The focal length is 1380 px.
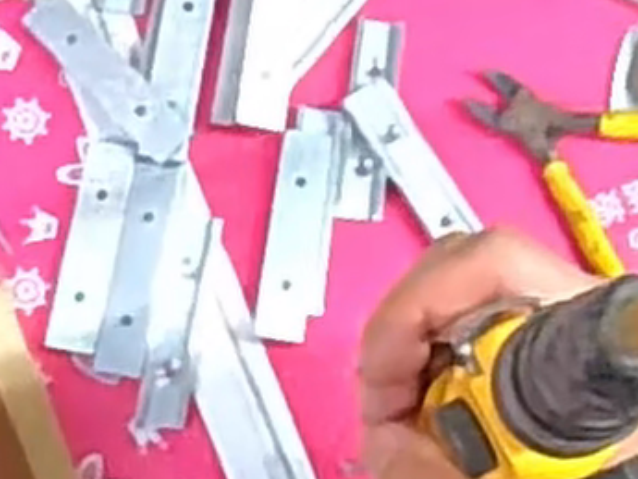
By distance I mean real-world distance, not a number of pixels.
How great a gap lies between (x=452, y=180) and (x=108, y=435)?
0.159 m

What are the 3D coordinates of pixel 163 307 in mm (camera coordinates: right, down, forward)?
(-57, 25, 502)

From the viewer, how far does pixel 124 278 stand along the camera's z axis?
19.73 inches

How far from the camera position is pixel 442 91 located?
1.732 ft

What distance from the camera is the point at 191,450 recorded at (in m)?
0.495

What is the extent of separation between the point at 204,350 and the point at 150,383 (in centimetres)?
2.3

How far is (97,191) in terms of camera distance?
1.663 ft

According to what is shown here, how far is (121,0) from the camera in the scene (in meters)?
0.525

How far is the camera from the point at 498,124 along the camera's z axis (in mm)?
526

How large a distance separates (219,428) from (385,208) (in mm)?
102

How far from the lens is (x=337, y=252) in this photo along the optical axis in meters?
0.510

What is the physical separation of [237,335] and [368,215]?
0.218 feet

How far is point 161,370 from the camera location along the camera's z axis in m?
0.498

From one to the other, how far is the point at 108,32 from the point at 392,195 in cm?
12.4

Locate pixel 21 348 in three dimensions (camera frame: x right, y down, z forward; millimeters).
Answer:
(-108, 40, 494)

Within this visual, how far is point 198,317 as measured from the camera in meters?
0.503

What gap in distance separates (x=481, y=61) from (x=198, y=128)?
0.112m

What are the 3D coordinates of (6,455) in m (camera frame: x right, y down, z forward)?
(-0.102, 0.071, 0.444)
